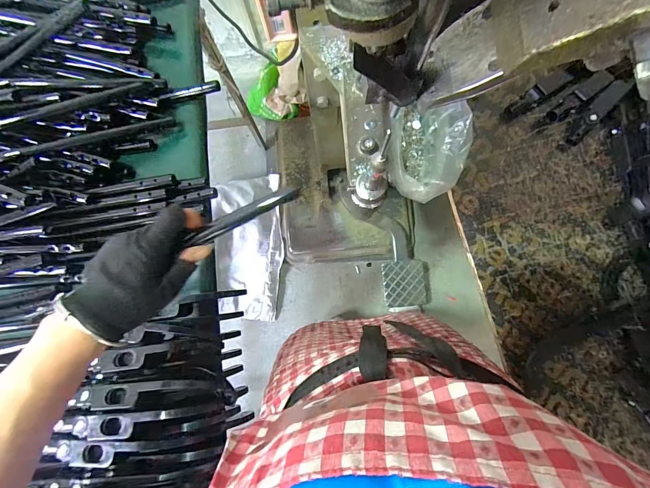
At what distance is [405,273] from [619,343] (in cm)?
64.2

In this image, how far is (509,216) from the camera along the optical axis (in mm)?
504

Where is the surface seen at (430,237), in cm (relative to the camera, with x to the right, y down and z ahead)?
(39.2, -2.3, 122.5)

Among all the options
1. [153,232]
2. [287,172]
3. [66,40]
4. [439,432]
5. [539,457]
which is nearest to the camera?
[539,457]

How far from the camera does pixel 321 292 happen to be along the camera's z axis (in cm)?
122.5

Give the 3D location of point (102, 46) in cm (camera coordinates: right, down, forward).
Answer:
(-33.6, -29.9, 50.0)

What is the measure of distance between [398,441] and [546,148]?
0.529m

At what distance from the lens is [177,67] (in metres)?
0.544

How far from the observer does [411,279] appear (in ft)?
3.547

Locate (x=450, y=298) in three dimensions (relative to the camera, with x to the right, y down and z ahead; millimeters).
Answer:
(464, 199, 1220)

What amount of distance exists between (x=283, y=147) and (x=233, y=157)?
227 millimetres

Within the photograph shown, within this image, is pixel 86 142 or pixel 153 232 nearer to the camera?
pixel 153 232

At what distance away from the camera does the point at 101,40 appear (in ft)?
1.644

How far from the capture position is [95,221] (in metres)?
0.453

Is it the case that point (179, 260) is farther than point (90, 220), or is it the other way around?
point (90, 220)

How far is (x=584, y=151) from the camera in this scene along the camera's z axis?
0.509 metres

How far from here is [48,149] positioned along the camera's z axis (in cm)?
46.2

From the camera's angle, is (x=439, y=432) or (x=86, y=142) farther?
(x=86, y=142)

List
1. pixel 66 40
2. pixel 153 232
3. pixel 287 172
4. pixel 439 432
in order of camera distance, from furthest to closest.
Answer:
pixel 287 172
pixel 66 40
pixel 153 232
pixel 439 432

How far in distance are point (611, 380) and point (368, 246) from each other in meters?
0.770

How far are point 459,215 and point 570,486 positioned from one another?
421mm

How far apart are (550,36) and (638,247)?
0.513 metres

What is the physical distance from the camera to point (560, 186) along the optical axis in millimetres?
506
